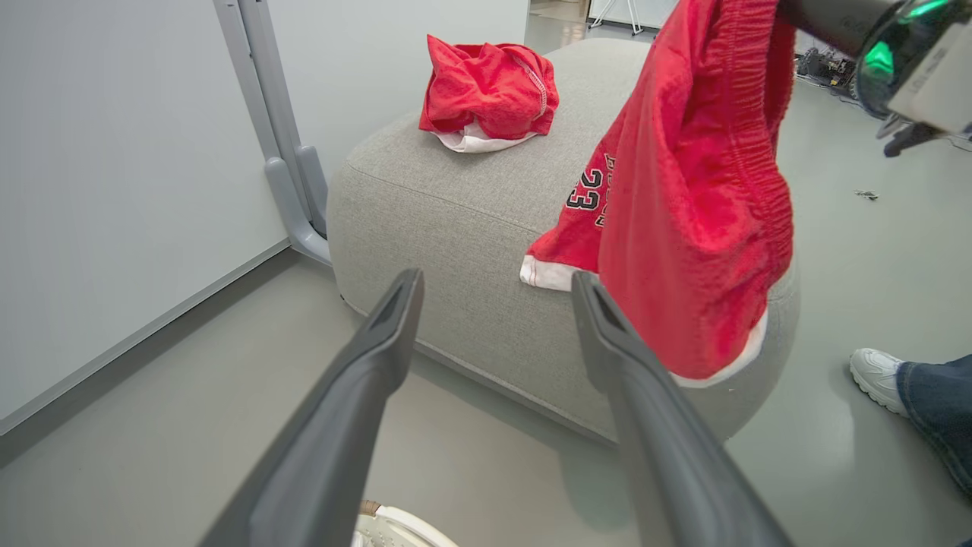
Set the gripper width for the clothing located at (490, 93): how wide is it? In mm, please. 122 mm
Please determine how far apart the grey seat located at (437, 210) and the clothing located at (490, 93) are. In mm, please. 140 mm
